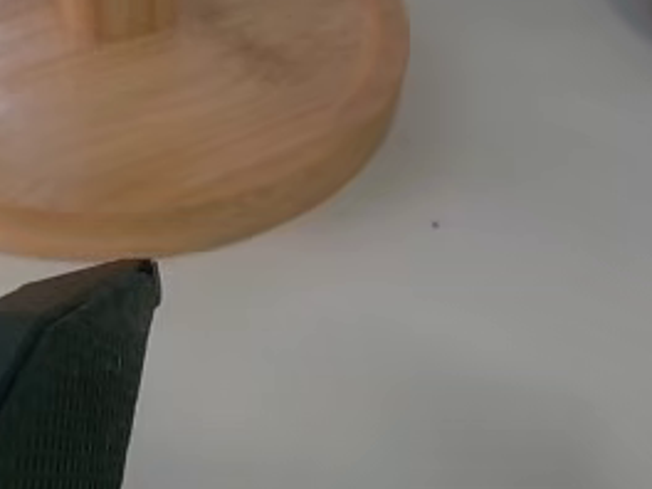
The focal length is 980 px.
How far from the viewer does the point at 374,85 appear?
20.7 centimetres

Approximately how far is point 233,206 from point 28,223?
3.6 centimetres

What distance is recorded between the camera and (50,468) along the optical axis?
0.249ft

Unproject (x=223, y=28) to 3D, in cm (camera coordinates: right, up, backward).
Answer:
(-2.2, 4.7, -21.4)

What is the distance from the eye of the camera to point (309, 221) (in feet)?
0.638

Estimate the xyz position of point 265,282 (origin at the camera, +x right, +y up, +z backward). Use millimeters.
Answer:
(-11, -7, -183)

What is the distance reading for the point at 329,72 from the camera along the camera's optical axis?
0.209m

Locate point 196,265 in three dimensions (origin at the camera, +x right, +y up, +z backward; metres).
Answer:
(-0.024, -0.004, -0.183)

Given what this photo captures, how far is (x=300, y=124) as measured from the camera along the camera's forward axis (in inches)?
7.74

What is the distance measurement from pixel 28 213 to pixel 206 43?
58 mm

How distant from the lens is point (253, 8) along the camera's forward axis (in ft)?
0.724

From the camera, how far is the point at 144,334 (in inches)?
4.01

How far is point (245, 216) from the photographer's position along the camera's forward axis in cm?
18.4

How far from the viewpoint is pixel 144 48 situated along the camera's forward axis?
206 millimetres
